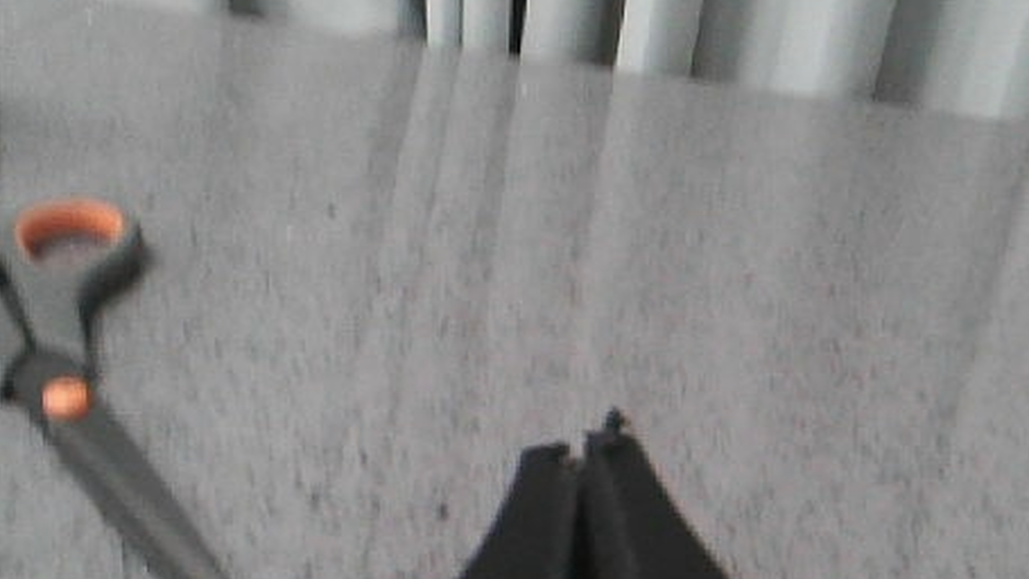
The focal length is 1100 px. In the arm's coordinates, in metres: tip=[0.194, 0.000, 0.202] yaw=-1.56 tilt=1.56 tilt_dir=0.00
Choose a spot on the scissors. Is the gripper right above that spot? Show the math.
Scissors: at (16, 308)
Going straight down, the gripper lands: below the image
Error right in the image ≈ -0.147 m
Error up in the image ≈ 0.182 m
Image right, in the arm's axes = (cos(yaw), sin(yaw)) = (cos(-1.56), sin(-1.56)) = (0.011, -1.000)
Image up, in the arm's axes = (-sin(yaw), cos(yaw)) = (1.000, 0.011)
Move = error right * image right + error up * image up = -0.147 * (0.011, -1.000) + 0.182 * (1.000, 0.011) = (0.180, 0.149) m
Goal = tip + move = (0.194, 0.000) + (0.180, 0.149) = (0.374, 0.149) m
Distance to move = sqrt(0.180^2 + 0.149^2) = 0.234 m
Lined up (within 0.02 m)? 0.234 >= 0.02, so no
